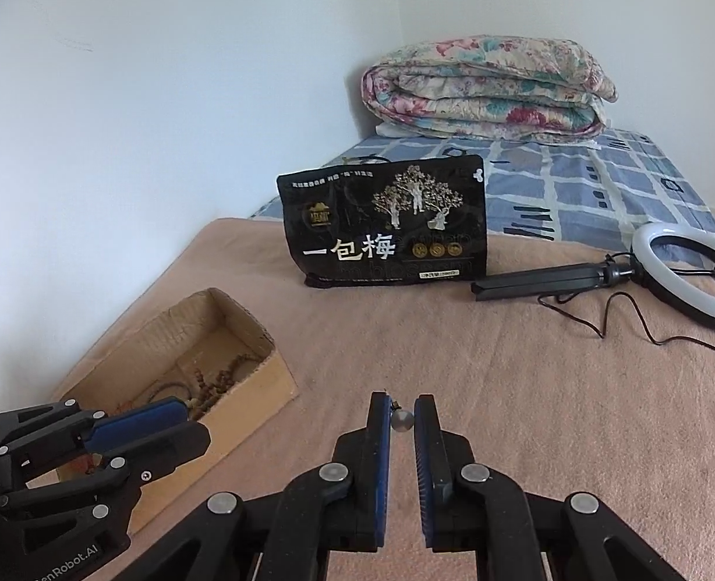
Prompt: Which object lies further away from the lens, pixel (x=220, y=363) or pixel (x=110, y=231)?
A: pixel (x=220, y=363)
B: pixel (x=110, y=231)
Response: B

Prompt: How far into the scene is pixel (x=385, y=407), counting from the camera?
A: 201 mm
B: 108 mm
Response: B

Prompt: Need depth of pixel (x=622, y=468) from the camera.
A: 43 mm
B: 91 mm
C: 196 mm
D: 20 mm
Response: C

